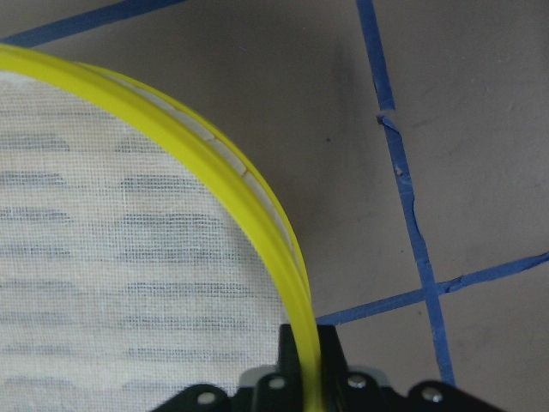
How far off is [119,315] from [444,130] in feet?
0.74

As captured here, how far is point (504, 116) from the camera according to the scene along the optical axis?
266 millimetres

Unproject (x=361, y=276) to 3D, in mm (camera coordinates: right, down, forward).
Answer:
(61, 51, 286)

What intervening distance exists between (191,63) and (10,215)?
0.14 m

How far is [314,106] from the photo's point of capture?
0.853 feet

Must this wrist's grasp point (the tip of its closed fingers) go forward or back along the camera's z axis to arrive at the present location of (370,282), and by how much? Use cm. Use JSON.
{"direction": "forward", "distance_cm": 12.7}

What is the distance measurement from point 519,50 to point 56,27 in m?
0.29

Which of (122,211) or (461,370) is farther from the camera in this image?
(461,370)

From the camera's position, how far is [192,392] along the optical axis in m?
0.11

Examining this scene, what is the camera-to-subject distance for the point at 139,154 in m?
0.15

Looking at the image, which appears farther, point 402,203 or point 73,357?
point 402,203

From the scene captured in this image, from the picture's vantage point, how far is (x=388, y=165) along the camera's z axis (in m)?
0.27

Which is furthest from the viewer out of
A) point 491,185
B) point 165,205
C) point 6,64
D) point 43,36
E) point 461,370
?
point 461,370

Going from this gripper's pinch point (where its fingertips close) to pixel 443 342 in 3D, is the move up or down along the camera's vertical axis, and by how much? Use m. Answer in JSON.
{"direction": "down", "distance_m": 0.044}

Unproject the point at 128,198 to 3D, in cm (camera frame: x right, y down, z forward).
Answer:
(-5.6, -0.3, 15.0)

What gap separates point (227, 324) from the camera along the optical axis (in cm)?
16.1

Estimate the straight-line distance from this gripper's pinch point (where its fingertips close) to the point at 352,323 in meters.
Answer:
0.14

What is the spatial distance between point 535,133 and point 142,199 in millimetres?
260

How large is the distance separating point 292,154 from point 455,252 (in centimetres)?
13.7

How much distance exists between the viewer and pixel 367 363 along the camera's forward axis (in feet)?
0.98

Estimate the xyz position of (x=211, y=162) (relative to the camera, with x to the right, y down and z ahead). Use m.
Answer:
(-0.018, -0.012, 0.113)

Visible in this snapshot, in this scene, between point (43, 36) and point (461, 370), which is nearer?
point (43, 36)

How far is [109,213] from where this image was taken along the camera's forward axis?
152 millimetres

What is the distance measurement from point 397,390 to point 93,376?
22.9cm

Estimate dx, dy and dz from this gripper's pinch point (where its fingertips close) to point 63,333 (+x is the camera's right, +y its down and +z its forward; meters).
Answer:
(-0.101, -0.004, 0.006)

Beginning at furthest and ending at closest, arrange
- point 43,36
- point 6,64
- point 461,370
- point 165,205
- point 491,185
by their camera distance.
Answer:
point 461,370 → point 491,185 → point 43,36 → point 165,205 → point 6,64

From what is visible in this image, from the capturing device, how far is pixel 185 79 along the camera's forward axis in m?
0.25
